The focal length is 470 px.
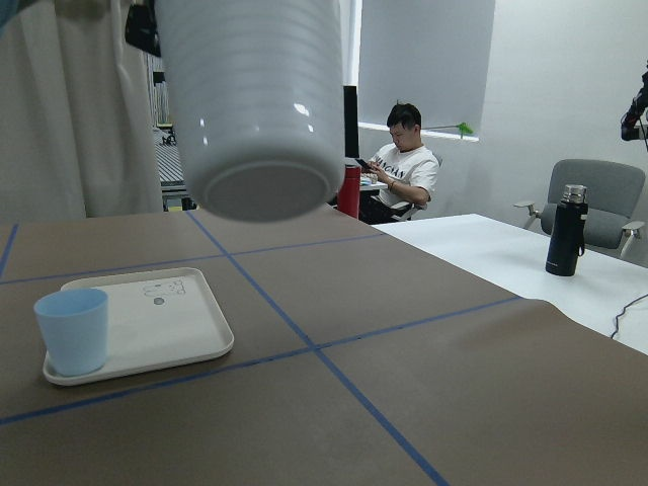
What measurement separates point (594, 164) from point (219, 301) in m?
2.415

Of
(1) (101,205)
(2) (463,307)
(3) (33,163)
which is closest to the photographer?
(2) (463,307)

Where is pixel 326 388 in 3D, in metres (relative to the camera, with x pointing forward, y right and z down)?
(0.540, 0.002, 0.169)

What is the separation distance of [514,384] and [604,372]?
13.1 cm

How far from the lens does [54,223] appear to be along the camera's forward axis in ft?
3.730

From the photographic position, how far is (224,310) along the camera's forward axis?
72.3 cm

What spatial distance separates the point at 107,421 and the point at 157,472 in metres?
0.096

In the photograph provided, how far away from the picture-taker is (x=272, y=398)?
1.708 ft

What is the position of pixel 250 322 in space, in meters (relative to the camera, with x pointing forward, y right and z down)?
(0.689, -0.110, 0.119)

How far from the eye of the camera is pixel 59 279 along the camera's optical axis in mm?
811

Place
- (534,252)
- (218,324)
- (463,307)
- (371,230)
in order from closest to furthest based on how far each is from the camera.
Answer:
1. (218,324)
2. (463,307)
3. (371,230)
4. (534,252)

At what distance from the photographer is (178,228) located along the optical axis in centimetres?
113.5

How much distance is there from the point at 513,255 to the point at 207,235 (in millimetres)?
857

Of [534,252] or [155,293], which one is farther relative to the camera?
[534,252]

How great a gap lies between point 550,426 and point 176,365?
0.427 meters

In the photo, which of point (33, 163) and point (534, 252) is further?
point (33, 163)

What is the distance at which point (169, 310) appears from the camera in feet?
2.342

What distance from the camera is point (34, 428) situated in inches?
18.14

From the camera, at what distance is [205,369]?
571mm

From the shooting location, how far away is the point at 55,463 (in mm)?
419

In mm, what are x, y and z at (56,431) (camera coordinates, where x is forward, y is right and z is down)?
(457, -264, 187)

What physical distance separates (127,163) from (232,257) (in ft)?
3.372

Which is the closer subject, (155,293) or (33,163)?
(155,293)
